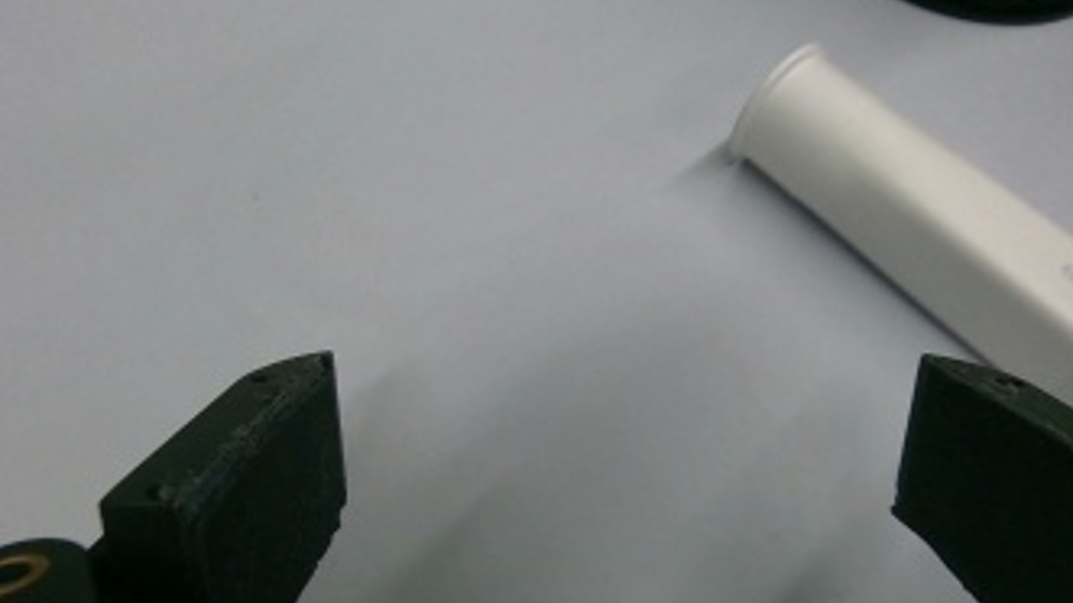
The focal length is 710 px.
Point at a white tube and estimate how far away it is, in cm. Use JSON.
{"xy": [1055, 316], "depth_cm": 11.9}
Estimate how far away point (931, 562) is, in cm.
11.8
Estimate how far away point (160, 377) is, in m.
0.135
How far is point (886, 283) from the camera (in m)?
0.145
